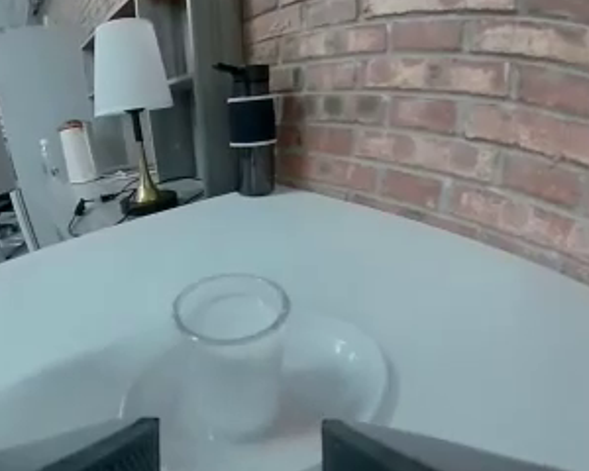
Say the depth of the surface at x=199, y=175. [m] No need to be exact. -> About 0.87 metres.
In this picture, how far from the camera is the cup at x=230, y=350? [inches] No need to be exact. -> 4 inches.
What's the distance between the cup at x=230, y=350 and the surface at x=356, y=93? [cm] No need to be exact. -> About 51 centimetres, straight-line.
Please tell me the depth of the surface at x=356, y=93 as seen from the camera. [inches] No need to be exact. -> Roughly 20 inches.
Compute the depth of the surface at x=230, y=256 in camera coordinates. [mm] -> The depth is 357 millimetres.
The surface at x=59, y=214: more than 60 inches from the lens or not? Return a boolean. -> false
